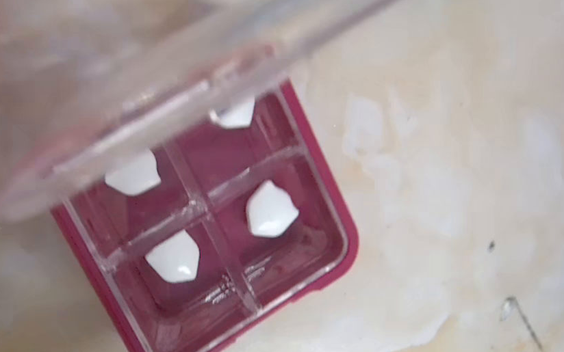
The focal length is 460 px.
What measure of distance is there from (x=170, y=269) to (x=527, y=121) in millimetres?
127

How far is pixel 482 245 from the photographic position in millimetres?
168

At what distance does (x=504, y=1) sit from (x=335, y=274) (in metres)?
0.102

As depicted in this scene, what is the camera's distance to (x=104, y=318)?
0.383 feet

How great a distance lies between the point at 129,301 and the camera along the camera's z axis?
0.105m

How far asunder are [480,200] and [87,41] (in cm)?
13.0

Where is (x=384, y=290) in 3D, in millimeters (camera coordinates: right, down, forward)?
(30, 34, 153)

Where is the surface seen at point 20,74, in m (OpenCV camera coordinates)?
(-0.067, -0.025, 0.108)

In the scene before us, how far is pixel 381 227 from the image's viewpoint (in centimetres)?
15.3

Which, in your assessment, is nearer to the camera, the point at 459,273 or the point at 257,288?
the point at 257,288

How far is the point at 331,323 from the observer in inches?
5.74

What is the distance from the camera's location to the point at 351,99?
0.488 feet

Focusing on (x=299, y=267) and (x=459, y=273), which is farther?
(x=459, y=273)

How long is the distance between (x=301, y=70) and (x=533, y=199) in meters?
0.090

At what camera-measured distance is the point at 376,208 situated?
0.152 metres

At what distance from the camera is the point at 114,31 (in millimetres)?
119

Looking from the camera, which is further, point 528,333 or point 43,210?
point 528,333

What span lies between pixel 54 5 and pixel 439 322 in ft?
0.479

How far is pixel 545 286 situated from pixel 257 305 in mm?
111

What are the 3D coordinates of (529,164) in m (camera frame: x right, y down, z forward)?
(0.077, -0.002, 0.175)

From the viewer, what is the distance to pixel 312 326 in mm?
143
